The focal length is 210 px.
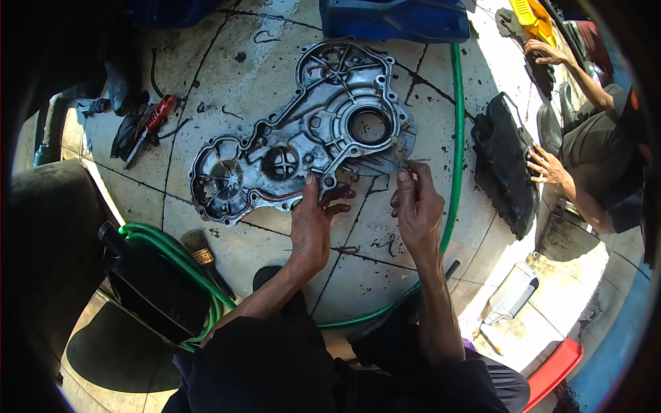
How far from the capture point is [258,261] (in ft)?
1.361

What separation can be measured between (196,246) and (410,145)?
0.431m

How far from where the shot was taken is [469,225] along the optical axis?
47.8 cm

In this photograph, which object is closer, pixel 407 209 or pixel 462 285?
pixel 407 209

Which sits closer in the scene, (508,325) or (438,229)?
(438,229)

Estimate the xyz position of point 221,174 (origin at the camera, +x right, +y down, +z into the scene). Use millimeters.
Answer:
(-200, -72, 330)

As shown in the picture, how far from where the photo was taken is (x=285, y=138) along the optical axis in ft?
1.025

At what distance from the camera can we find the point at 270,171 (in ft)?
1.089

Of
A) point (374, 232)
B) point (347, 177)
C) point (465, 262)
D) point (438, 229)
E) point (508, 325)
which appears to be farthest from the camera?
point (508, 325)

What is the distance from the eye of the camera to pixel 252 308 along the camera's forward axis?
28.3cm

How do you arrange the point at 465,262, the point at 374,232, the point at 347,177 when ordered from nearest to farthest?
the point at 347,177, the point at 374,232, the point at 465,262

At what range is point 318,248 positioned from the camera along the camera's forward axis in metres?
0.289

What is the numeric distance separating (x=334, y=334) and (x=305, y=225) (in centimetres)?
43.0

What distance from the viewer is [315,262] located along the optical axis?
29.0 cm

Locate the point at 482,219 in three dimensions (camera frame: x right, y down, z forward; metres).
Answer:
(0.407, 0.014, 0.480)

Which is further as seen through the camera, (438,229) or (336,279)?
(336,279)

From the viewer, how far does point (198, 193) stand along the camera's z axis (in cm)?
31.8

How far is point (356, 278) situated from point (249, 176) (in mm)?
320

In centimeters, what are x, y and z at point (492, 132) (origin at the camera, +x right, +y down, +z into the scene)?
(37.1, -19.3, 36.5)

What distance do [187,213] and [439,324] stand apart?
507 millimetres

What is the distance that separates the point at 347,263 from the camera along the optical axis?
0.453 metres

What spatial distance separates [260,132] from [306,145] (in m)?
0.079

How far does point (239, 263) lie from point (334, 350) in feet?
1.274
